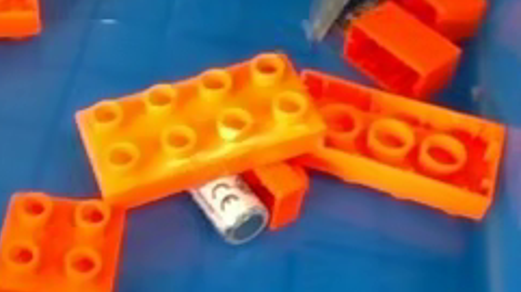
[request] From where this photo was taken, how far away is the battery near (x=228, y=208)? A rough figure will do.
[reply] ~22 cm
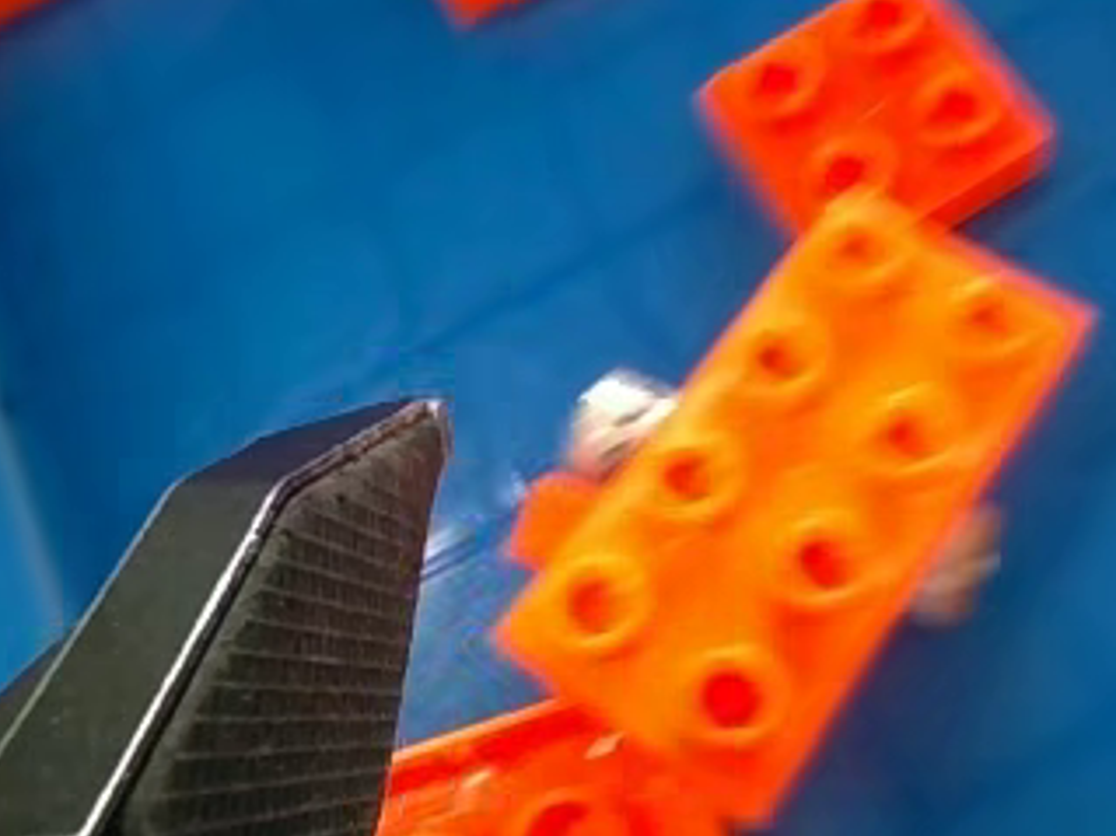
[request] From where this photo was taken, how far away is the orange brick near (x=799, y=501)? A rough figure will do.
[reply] ~15 cm
